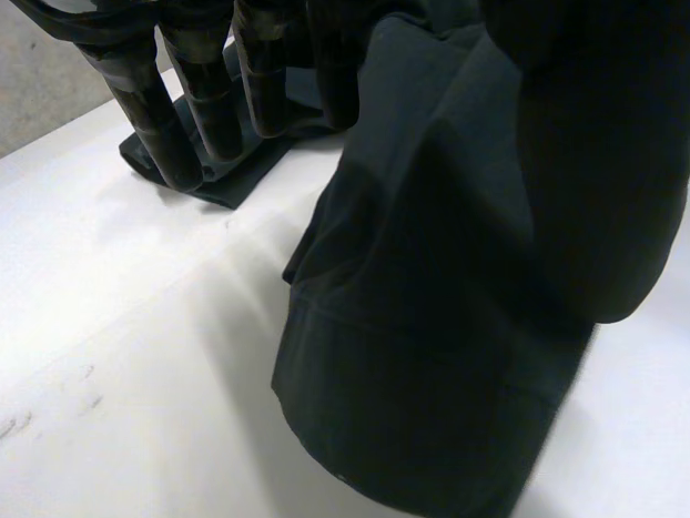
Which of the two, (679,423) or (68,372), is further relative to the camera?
(68,372)

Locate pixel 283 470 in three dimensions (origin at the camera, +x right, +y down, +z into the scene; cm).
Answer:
(-2.4, 8.4, 17.0)

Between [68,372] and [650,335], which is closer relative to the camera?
[650,335]

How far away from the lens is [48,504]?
0.582ft

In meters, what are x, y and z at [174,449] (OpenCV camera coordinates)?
(-0.072, 0.081, 0.182)

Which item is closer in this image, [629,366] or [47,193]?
[629,366]

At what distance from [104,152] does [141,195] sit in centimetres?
16.2

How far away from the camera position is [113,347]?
23.0 cm

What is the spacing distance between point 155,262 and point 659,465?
10.64 inches

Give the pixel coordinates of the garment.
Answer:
[433, 348]

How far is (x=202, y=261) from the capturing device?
0.856 feet

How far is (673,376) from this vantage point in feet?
0.556

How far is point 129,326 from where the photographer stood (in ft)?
0.783

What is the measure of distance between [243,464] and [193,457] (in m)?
0.023

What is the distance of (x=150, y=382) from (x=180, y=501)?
0.061 meters

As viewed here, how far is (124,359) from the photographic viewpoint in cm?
22.2

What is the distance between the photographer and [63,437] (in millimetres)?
198

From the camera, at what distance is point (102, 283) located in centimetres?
27.7
